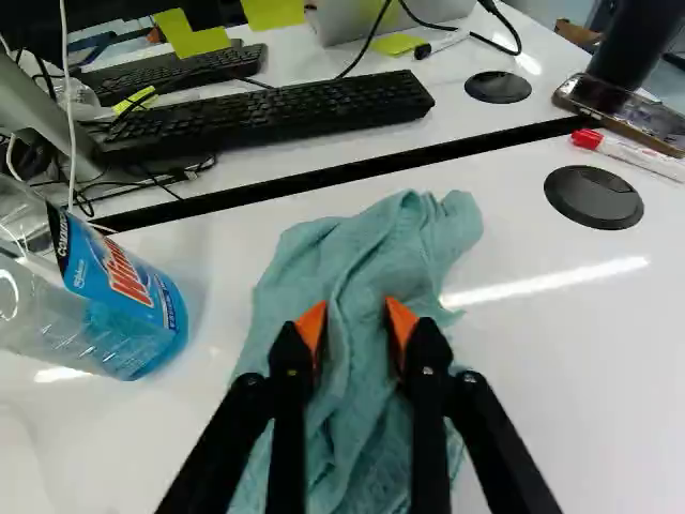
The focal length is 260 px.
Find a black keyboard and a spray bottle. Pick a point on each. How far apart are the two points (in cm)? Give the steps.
Black keyboard: pixel (269, 119), depth ≈ 32.6 cm
Spray bottle: pixel (119, 301), depth ≈ 15.9 cm
Offset in the image plane ≈ 21.5 cm
Depth offset = 32.6 - 15.9 = 16.7 cm
Straight-line distance = √(offset in the image plane² + depth offset²) = √(21.5² + 16.7²) = 27.2 cm
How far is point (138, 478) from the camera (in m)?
0.166
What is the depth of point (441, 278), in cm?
21.9
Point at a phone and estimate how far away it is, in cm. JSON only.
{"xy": [626, 107], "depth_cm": 29.9}
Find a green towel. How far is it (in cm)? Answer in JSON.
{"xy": [369, 258], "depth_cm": 19.8}
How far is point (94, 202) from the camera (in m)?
0.313
